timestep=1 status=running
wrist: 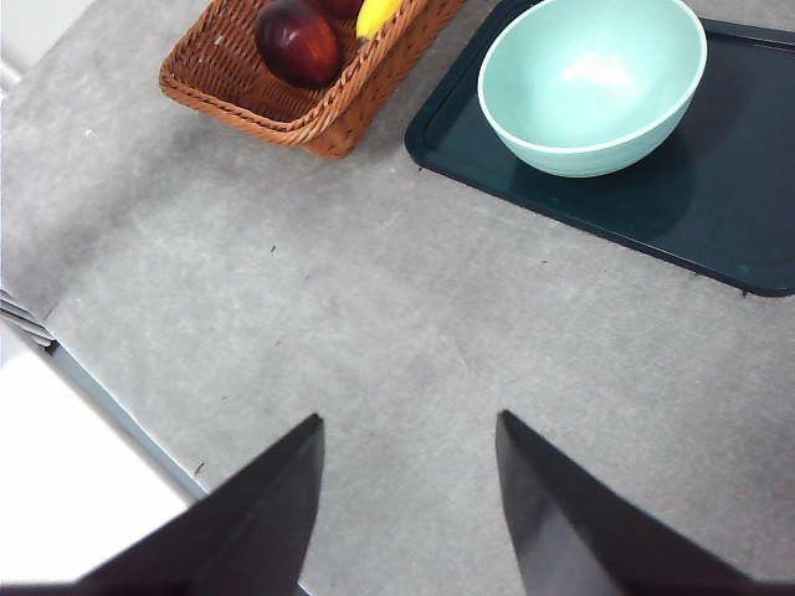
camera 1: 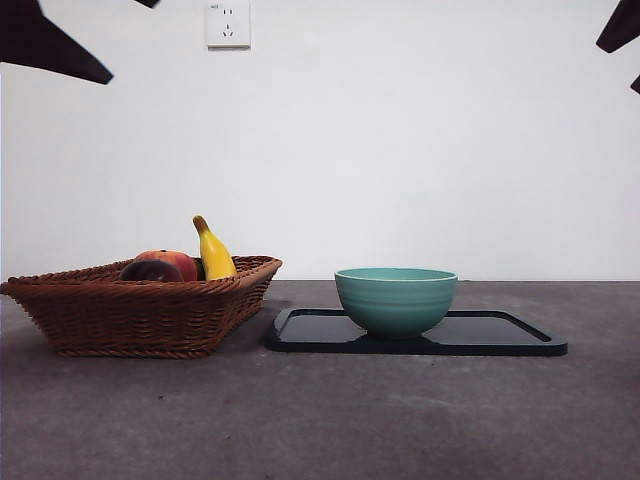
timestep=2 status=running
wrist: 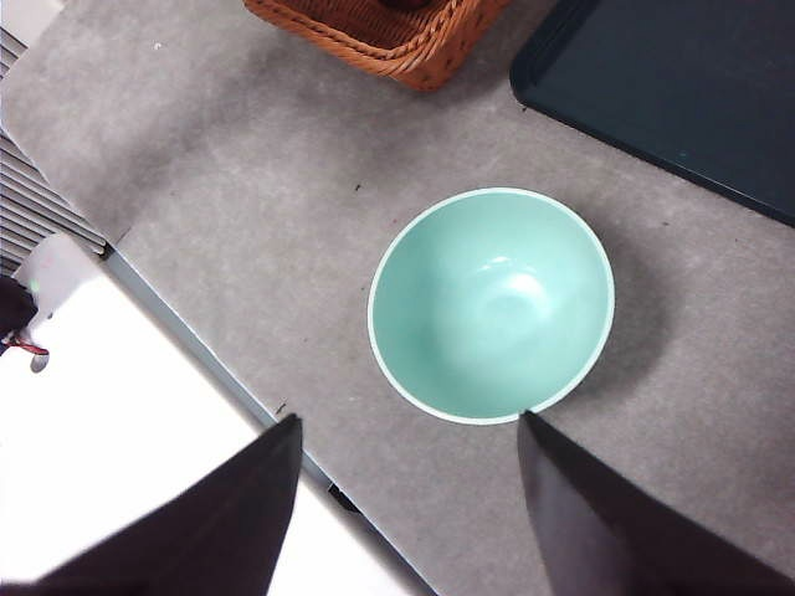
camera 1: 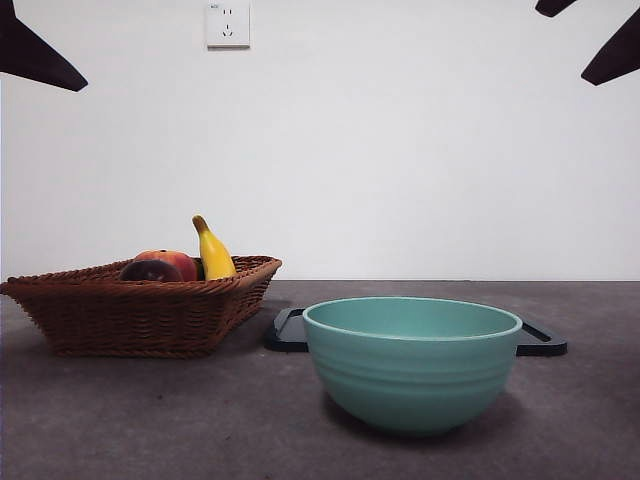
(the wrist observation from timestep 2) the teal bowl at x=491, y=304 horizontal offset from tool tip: Right: 4.7 cm
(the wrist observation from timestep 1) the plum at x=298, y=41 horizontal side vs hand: Left
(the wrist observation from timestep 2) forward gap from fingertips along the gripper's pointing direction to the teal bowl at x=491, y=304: 18.7 cm
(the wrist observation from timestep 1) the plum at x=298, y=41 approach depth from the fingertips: 35.1 cm
